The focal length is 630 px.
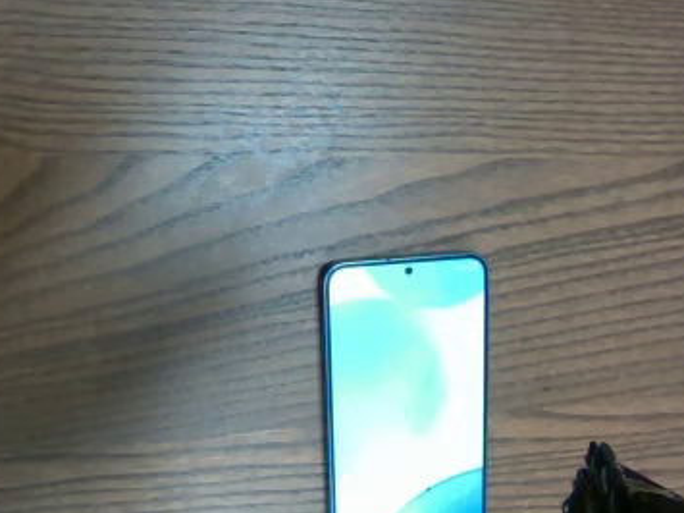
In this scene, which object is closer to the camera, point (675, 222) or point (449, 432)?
point (449, 432)

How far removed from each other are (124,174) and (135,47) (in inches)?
1.94

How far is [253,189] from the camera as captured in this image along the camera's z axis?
0.258 m

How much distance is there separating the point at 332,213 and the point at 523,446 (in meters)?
0.151

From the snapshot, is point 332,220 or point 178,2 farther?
point 332,220

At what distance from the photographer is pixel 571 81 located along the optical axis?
0.296 metres

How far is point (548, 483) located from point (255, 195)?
20.5 cm

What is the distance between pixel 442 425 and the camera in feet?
0.944

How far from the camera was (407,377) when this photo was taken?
0.279 meters

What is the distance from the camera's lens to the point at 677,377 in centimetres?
33.6

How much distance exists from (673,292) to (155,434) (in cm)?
26.1

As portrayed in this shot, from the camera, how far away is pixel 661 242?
1.056 ft

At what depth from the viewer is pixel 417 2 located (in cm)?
27.0

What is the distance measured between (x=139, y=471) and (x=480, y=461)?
0.508 ft

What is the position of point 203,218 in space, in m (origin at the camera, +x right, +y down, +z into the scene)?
(-0.057, -0.015, 0.253)

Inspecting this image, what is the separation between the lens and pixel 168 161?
246 millimetres

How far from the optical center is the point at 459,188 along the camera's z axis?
0.286 meters

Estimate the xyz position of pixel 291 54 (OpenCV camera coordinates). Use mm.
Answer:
(-21, -82, 256)

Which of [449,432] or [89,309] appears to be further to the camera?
[449,432]

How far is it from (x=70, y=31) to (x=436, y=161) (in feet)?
0.521

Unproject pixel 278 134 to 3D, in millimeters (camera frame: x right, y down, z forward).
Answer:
(-27, -50, 258)

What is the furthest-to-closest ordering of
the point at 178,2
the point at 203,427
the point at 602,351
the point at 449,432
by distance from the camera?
the point at 602,351
the point at 449,432
the point at 203,427
the point at 178,2

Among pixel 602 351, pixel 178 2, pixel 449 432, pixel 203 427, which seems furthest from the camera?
pixel 602 351
